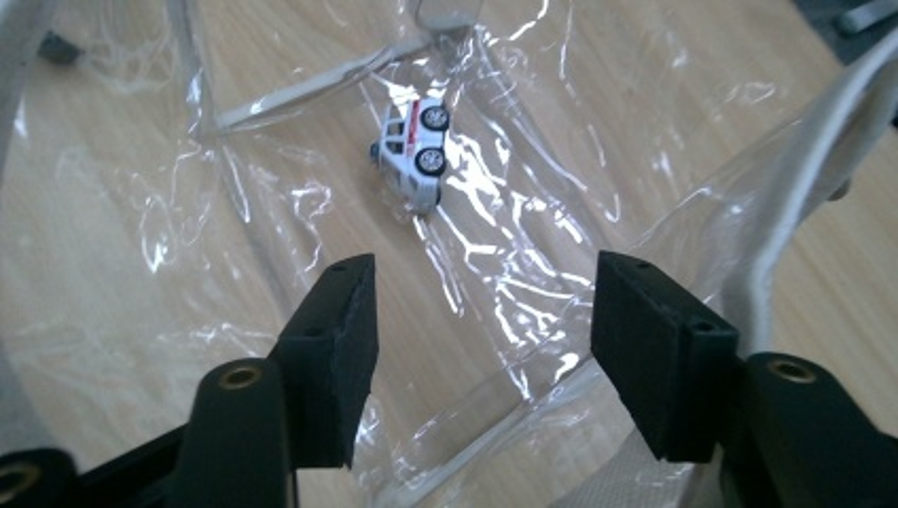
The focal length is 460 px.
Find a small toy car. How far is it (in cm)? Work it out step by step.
Pixel: (407, 151)
Edge pixels: (406, 199), (411, 102)
Size in pixels = √((411 − 406)² + (199 − 102)²) = 97 px
Physical size ≈ 5.4 cm
Depth = focal length × physical size ÷ size in pixels = 460 × 5.4 ÷ 97 = 25.6 cm
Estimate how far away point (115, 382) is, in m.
0.240
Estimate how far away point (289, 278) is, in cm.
26.3
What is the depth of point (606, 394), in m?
0.273
